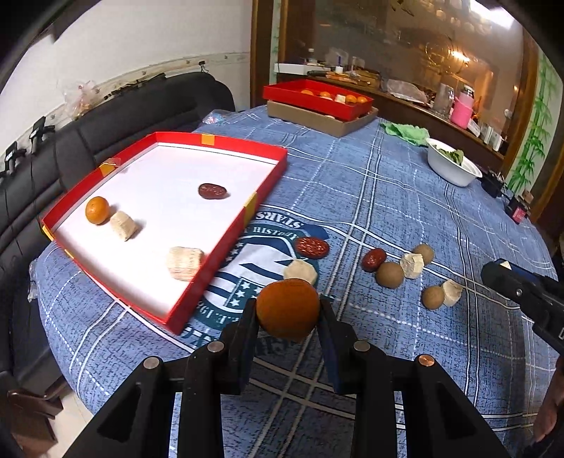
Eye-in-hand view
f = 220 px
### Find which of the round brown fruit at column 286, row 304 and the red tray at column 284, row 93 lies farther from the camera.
red tray

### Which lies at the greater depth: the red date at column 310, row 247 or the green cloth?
green cloth

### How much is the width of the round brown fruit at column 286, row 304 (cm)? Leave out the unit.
3.2

